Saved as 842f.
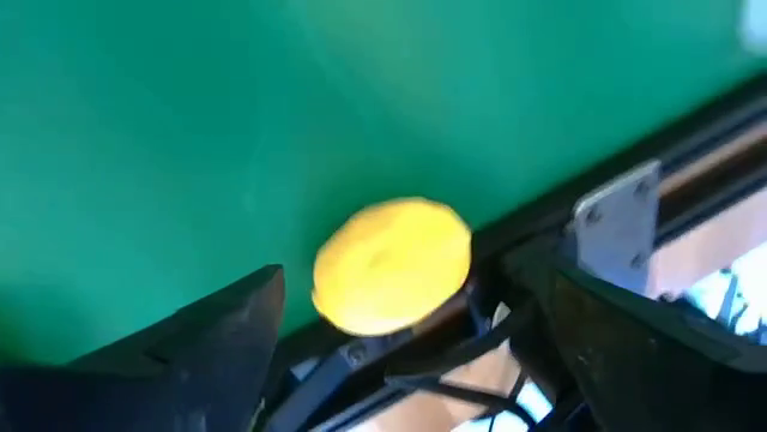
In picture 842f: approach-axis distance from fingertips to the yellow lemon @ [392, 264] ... 2.2 centimetres
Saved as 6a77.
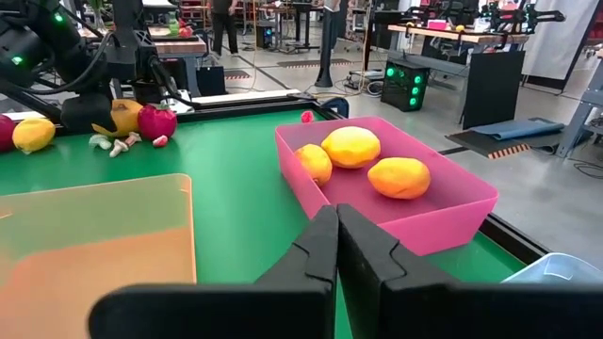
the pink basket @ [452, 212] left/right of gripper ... right
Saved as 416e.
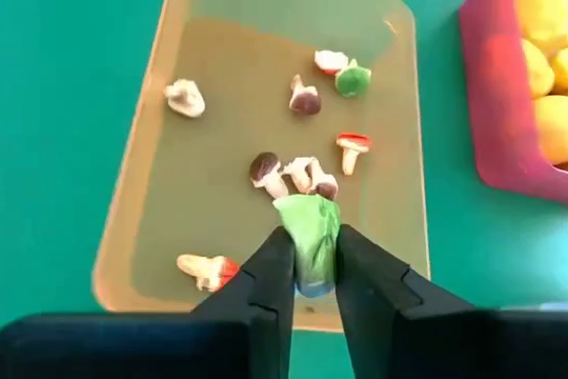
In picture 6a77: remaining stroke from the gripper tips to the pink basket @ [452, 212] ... 16.5 centimetres
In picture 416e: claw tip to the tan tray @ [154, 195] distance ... 15.8 centimetres
